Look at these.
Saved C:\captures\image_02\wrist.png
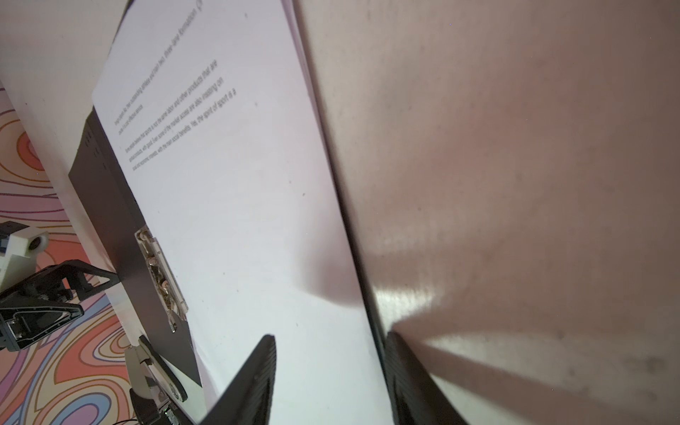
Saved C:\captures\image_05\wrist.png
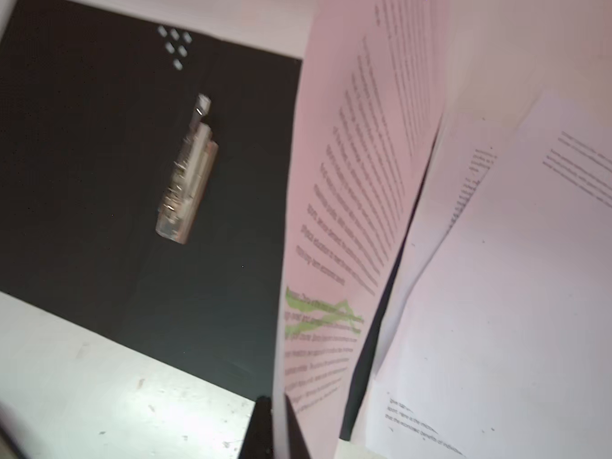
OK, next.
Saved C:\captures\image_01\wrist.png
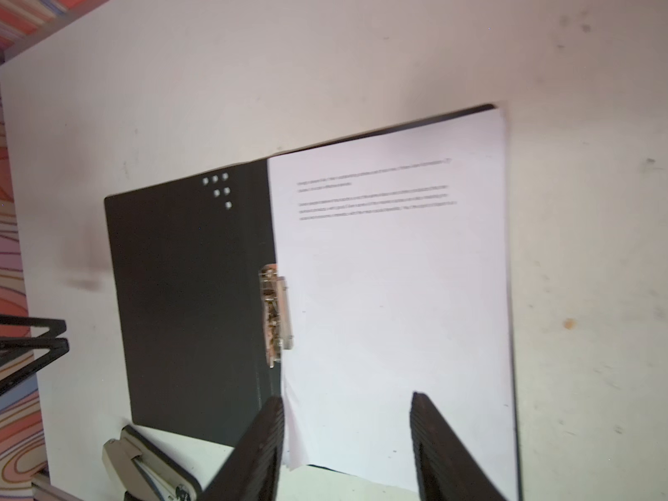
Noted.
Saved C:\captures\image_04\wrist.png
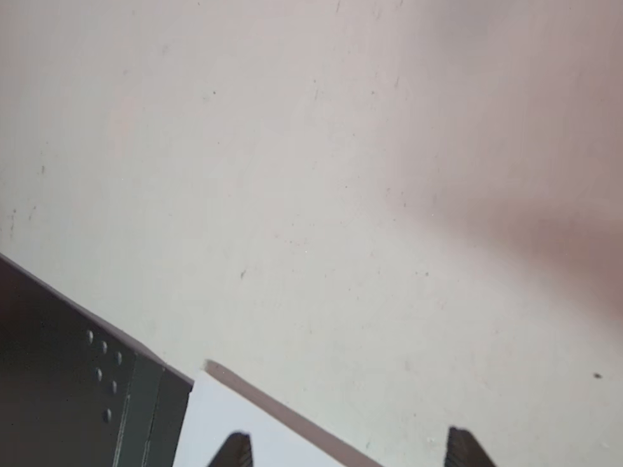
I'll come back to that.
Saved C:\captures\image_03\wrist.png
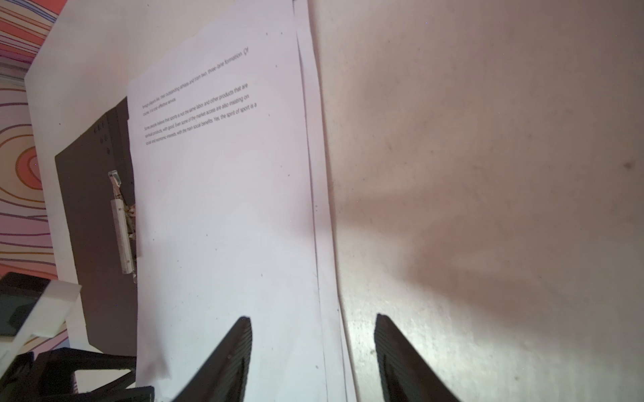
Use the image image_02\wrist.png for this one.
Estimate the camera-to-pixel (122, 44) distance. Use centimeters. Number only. 14
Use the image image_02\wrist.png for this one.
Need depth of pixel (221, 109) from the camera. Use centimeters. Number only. 11
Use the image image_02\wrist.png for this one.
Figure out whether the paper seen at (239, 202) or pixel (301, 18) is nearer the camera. pixel (301, 18)
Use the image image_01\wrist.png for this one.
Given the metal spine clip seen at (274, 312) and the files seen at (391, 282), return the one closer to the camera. files
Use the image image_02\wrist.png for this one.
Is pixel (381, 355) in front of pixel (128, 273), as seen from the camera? yes
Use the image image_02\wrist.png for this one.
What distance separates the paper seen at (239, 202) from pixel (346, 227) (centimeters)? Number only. 6
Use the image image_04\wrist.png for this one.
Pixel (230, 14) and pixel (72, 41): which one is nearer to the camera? pixel (230, 14)
